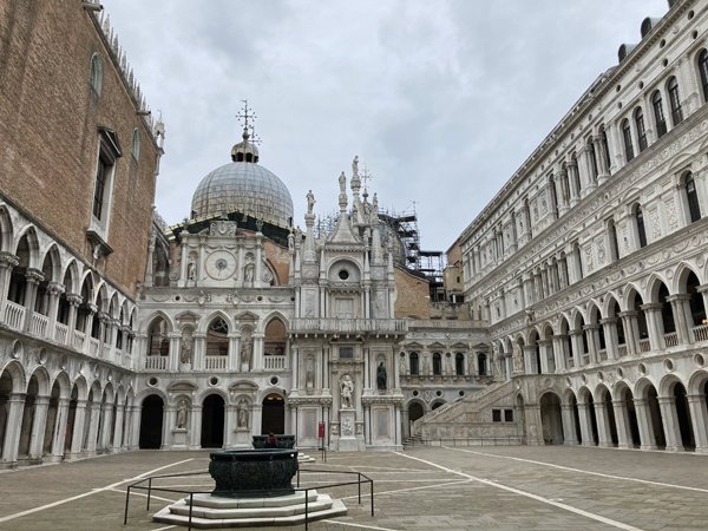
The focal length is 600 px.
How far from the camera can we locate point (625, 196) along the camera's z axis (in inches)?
1188

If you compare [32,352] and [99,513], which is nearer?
[99,513]

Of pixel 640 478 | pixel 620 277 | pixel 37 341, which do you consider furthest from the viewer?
pixel 620 277

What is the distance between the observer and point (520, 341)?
42531 mm

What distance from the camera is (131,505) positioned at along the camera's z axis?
40.2 feet

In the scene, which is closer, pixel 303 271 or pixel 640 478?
pixel 640 478

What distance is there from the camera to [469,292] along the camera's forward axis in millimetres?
54500

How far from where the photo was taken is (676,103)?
27.2 meters

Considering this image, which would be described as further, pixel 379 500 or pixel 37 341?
pixel 37 341

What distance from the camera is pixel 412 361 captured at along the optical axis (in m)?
46.8

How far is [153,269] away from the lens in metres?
40.9

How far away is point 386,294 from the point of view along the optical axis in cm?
3744

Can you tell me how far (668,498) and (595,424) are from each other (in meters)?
25.6

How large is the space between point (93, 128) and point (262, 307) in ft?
46.2

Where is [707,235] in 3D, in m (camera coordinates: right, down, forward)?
(14.24, -1.21, 24.20)

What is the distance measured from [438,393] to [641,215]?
2165 centimetres

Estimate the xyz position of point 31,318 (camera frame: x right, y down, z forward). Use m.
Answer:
(-11.86, 1.93, 22.08)

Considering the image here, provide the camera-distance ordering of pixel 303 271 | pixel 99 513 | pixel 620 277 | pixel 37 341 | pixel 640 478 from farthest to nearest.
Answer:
pixel 303 271 → pixel 620 277 → pixel 37 341 → pixel 640 478 → pixel 99 513

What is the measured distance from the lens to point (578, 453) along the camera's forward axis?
27125 mm

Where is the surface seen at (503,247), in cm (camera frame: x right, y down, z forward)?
(1158, -142, 4662)

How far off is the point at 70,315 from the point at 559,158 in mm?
29130

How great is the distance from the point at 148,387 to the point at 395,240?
37.5 m

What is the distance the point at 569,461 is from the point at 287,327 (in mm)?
18333
